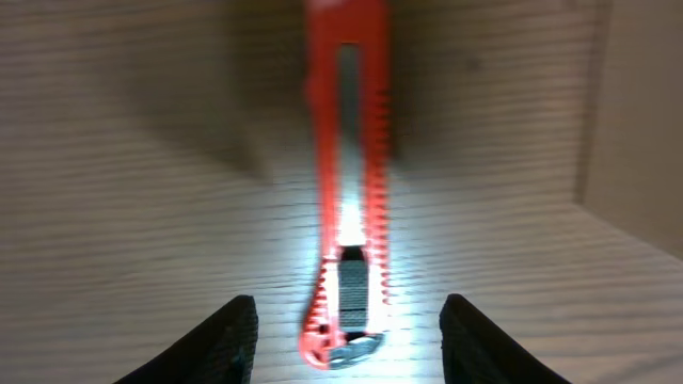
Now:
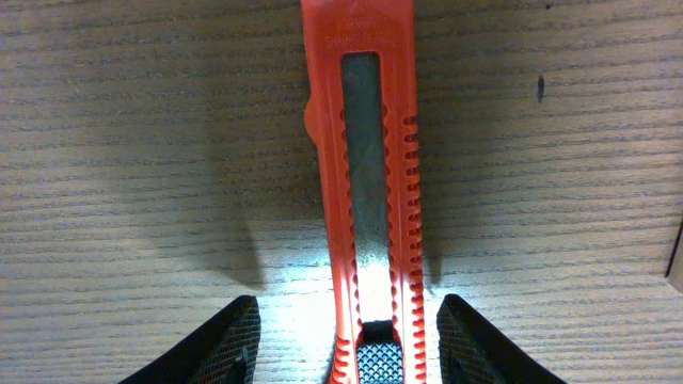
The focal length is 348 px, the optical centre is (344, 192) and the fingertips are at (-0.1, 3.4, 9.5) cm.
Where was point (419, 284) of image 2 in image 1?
[384, 215]
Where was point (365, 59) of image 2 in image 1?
[351, 48]
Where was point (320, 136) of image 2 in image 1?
[316, 105]
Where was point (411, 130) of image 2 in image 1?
[382, 99]
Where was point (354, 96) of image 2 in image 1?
[343, 74]
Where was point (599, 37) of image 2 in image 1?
[512, 27]
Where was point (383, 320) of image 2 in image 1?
[359, 245]
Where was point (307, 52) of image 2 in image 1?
[309, 43]
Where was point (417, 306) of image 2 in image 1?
[382, 233]
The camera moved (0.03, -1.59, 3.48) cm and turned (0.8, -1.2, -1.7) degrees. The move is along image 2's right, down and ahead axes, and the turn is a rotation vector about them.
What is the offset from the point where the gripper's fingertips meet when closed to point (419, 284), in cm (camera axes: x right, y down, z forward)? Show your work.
Match in image 1: (384, 215)
Lens distortion: small
With the camera's turn undone = (384, 215) rotated by (-0.8, 1.2, 1.7) degrees = (391, 221)
Shift in y = 221 - 284 = -63 px
Pixels from centre = 221 - 192 = 29 px
Depth = (focal length × move down - pixels from centre × move ahead) / shift = (348 × (-1.59) - 29 × 3.48) / (-63) = (-553.32 - 100.92) / (-63) = -654.24 / (-63) = 10.4 cm
Right of the camera = (x - centre x) × depth / focal length = (419 - 344) × 10.4 / 348 = 2.2 cm
Down from the camera = (y - centre y) × depth / focal length = (284 - 192) × 10.4 / 348 = 2.7 cm
Offset = (right, down, depth) - fingertips = (2.2, 2.7, 10.4) - (-0.1, 3.4, 9.5) = (2.3, -0.7, 0.9) cm
Would closing now pinch that exact spot? maybe
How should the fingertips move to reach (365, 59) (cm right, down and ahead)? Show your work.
Match in image 1: (351, 48)
Lens distortion: small
With the camera's turn undone = (351, 48) rotated by (-0.8, 1.2, 1.7) degrees = (362, 54)
Shift in y = 54 - 59 = -5 px, too small to triangulate
Depth by eye ≈ 7.5 cm
Right of the camera = (x - centre x) × depth / focal length = (365 - 344) × 7.5 / 348 = 0.5 cm
Down from the camera = (y - centre y) × depth / focal length = (59 - 192) × 7.5 / 348 = -2.9 cm
Offset = (right, down, depth) - fingertips = (0.5, -2.9, 7.5) - (-0.1, 3.4, 9.5) = (0.6, -6.3, -2.0) cm
Would closing now pinch that exact spot? no
